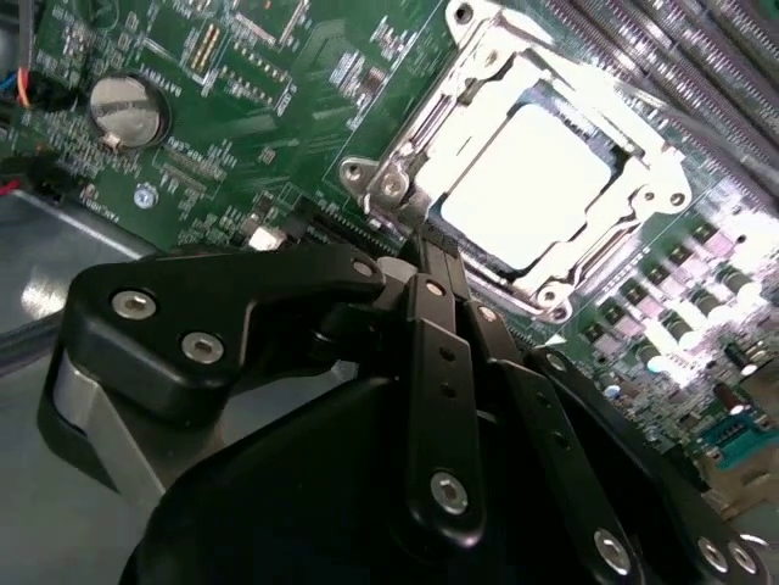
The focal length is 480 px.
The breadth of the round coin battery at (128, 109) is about 2 cm.
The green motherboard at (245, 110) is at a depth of 15 cm.
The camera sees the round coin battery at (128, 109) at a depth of 14 cm.
